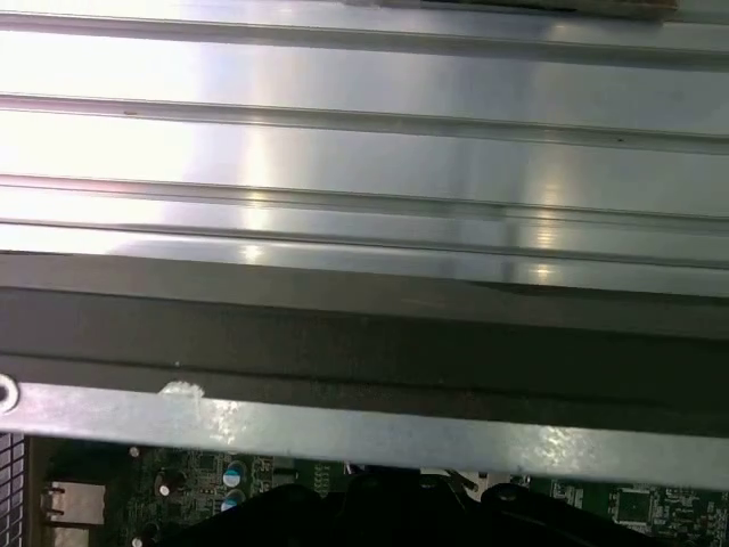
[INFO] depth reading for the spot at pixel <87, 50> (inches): 8.6
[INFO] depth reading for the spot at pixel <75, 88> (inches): 8.7
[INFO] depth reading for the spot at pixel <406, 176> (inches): 9.0
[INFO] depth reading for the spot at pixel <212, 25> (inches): 8.5
